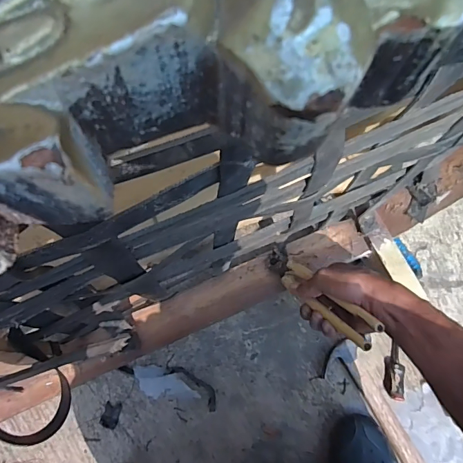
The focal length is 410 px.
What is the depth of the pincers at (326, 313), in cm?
55.2
